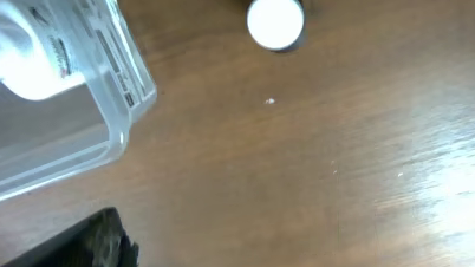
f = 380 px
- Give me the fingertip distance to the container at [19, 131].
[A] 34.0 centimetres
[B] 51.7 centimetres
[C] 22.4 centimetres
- [A]
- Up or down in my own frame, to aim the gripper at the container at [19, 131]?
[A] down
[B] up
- [A]
